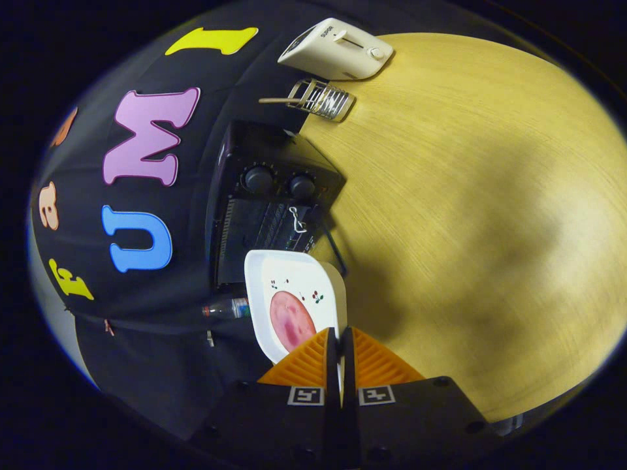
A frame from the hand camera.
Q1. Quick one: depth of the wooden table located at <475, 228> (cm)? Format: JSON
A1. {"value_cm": 17.3}

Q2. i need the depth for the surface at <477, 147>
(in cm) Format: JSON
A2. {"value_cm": 16.1}

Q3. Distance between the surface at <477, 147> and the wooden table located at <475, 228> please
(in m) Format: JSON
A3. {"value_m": 0.109}

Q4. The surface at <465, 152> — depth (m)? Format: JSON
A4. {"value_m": 0.174}

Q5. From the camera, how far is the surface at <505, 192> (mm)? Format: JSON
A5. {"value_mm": 141}

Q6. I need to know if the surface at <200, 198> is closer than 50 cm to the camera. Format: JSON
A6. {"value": false}

